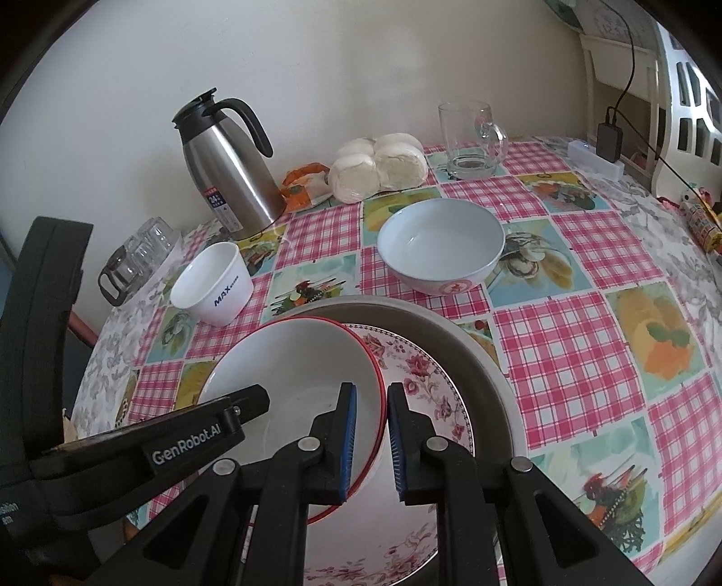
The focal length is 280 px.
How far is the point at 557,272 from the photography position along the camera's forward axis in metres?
0.23

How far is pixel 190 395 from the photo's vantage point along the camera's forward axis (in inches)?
10.83

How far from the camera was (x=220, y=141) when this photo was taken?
33.1cm

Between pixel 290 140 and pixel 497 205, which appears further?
pixel 290 140

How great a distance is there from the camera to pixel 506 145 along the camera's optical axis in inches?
11.32

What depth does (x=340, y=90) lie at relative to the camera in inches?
16.32

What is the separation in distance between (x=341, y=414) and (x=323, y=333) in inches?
2.41

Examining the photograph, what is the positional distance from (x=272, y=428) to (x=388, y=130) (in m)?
0.58

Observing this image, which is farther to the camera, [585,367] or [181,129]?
[181,129]

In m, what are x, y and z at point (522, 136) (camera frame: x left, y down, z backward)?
(-0.333, -0.386, -0.427)

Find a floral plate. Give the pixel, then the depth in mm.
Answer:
(424, 374), 164 mm

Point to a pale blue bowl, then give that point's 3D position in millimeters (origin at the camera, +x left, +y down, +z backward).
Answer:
(440,244), at (-72, -71, -253)

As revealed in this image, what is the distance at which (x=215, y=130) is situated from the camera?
0.32 meters

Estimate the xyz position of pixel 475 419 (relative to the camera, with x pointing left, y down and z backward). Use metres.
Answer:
(-0.058, 0.054, -0.131)

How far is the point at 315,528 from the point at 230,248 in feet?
1.07

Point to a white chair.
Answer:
(691, 113)

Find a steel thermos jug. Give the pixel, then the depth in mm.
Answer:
[230, 167], 361 mm

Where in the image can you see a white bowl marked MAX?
(212, 284)

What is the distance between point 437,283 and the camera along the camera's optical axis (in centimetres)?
20.3

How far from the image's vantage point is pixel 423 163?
0.35 metres

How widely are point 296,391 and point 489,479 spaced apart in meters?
0.13

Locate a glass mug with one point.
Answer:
(472,140)

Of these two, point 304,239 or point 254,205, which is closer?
point 304,239
